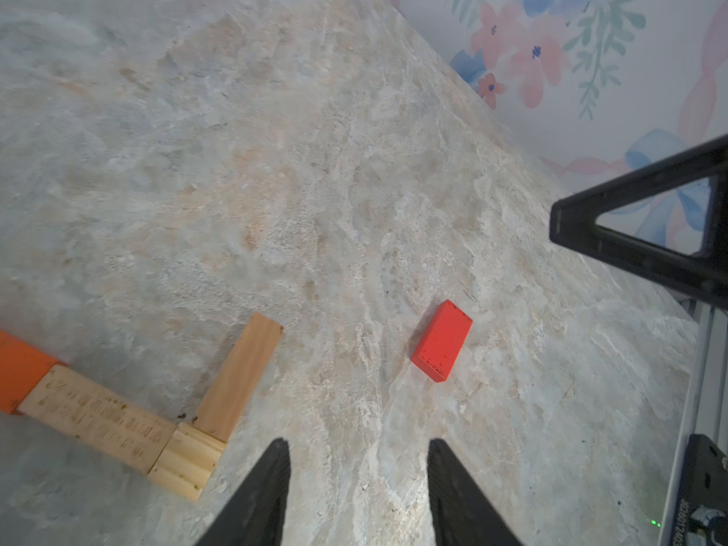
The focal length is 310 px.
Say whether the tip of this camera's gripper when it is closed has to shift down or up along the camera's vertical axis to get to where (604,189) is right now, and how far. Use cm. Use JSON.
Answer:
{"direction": "up", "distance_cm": 8.1}

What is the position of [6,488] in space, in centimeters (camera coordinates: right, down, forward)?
(-18.6, 10.5, 15.4)

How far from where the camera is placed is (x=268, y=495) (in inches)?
2.77

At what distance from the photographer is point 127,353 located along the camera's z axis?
193 millimetres

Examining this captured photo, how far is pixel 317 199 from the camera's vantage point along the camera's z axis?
284 mm

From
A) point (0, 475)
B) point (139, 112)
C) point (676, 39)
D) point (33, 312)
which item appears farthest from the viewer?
point (676, 39)

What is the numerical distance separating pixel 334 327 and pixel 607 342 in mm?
313

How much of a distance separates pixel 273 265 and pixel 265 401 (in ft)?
0.31

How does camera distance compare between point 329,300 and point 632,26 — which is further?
point 632,26

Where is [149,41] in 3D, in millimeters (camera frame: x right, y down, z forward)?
(-199, -200, 283)

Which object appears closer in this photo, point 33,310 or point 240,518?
point 240,518

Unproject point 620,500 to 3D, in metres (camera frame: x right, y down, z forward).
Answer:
(0.231, 0.192, 0.275)

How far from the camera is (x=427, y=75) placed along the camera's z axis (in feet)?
1.35

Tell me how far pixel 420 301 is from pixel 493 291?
0.09m

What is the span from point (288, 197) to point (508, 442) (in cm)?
27.4

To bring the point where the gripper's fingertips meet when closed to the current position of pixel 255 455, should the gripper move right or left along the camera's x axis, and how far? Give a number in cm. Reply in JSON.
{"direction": "left", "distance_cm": 7.0}

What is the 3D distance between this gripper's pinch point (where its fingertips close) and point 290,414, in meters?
0.13

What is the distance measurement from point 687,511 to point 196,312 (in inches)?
18.08

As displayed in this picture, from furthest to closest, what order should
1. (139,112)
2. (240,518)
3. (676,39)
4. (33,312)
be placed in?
(676,39)
(139,112)
(33,312)
(240,518)

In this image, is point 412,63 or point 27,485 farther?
point 412,63

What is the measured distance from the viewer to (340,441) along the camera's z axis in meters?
0.22

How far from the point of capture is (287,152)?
29.1 cm

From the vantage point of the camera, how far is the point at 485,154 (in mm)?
394

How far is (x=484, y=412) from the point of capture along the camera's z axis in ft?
0.86

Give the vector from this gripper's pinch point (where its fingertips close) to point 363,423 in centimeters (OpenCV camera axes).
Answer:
(0.1, 5.3, 13.0)

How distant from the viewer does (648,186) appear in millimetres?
107

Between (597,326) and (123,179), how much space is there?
1.561ft
